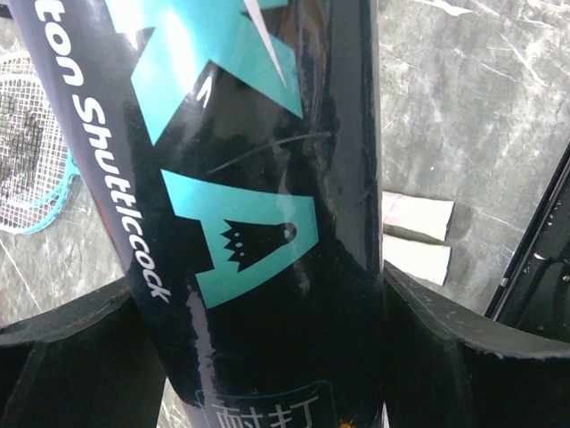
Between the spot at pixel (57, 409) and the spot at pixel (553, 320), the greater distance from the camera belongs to the spot at pixel (553, 320).
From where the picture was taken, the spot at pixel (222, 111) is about 6 cm away.
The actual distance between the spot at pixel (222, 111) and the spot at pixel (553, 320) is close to 30 cm.
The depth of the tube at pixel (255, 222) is 7 cm.
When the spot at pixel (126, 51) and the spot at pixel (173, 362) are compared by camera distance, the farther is the spot at pixel (173, 362).
